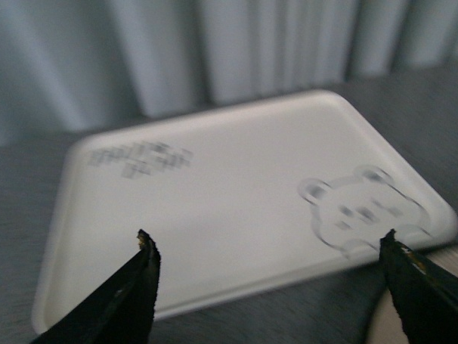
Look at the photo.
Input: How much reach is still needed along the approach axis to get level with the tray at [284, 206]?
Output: Approximately 19.0 centimetres.
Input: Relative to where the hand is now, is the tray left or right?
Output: My answer: right.
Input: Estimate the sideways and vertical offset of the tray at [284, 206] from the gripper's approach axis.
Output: Move the gripper 4.1 centimetres right and 11.0 centimetres down.
